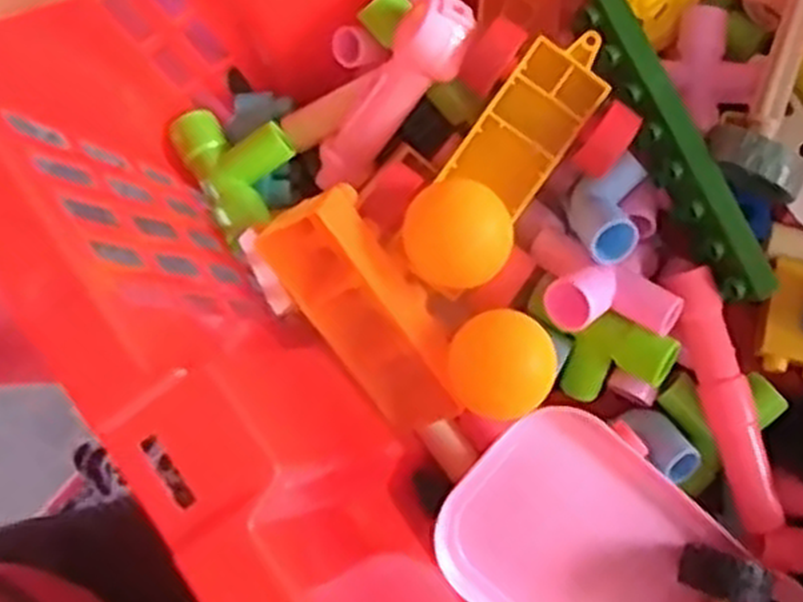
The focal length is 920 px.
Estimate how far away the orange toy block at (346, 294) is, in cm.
32.2
